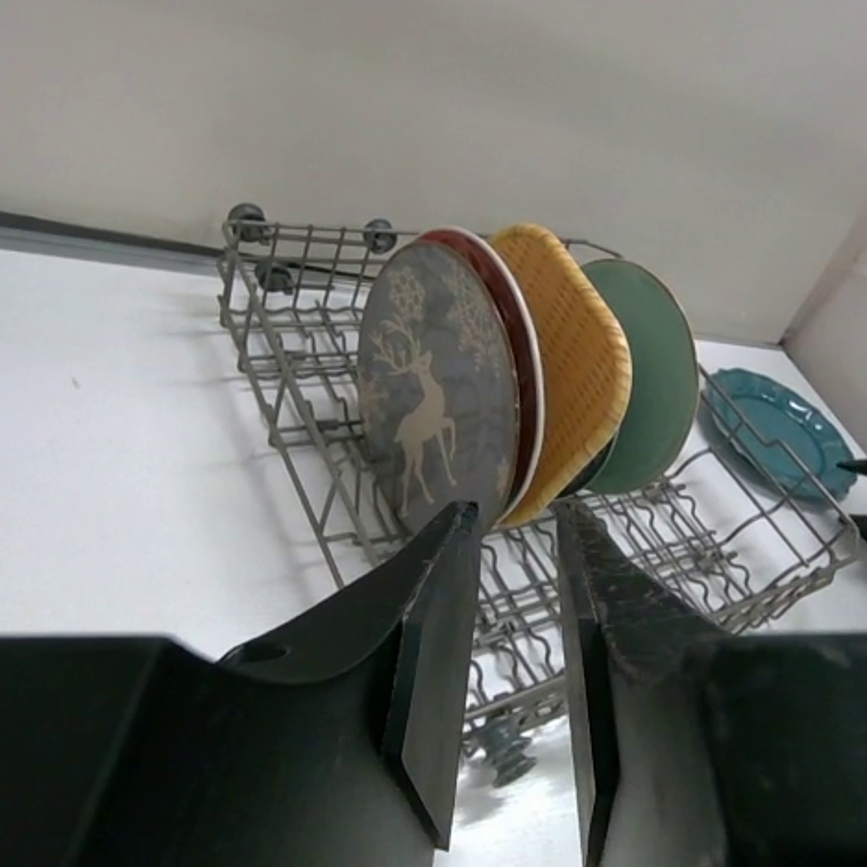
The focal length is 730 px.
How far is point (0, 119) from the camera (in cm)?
55.6
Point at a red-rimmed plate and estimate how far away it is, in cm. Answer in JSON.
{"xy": [466, 243], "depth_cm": 45.8}
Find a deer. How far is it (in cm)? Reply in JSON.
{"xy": [429, 422], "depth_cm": 48.4}
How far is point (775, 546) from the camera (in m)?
0.71
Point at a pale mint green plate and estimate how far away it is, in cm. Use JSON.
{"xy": [662, 403], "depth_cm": 55.5}
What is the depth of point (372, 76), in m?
0.63
